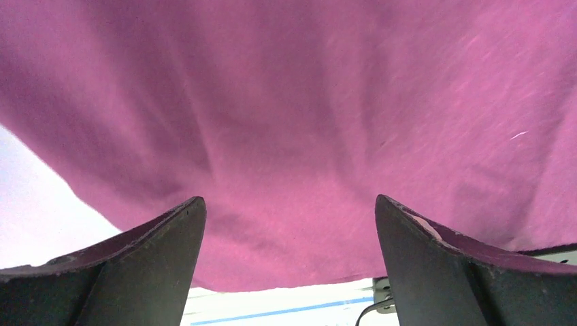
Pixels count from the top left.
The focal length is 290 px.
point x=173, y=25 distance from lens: 11.6 cm
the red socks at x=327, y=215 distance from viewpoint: not in view
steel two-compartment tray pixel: not in frame
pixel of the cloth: x=286, y=102
